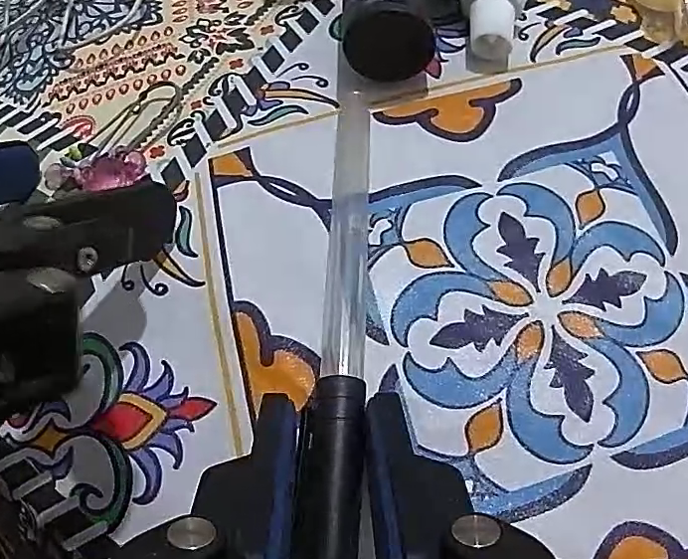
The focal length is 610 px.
**Question:** what depth is pixel (66, 6) at
Use centimetres.
**Answer:** 22.1cm

**Question:** For this image, determine the depth of pixel (106, 411). Use centimetres.
**Answer:** 13.7cm

**Question:** need distance pixel (277, 91) to pixel (66, 6)
Use centimetres.
**Answer:** 12.1cm

**Question:** What distance is pixel (203, 456) from the camera at? Use centimetres.
**Answer:** 13.0cm

**Question:** Please report the distance between the lens and pixel (437, 4). Use centimetres.
**Answer:** 17.9cm

